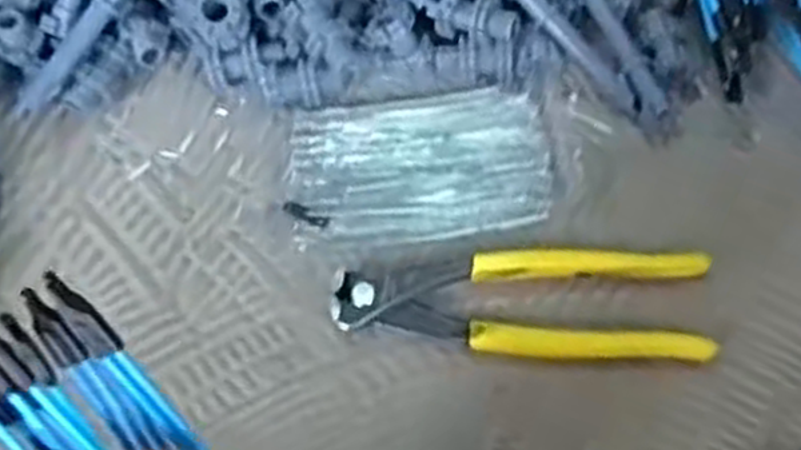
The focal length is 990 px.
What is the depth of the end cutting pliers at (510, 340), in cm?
44.1
